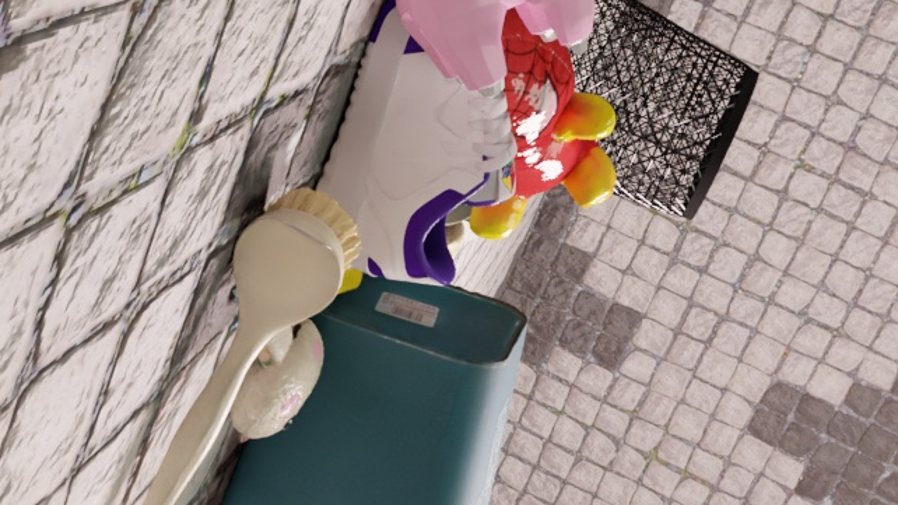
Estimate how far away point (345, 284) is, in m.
0.80
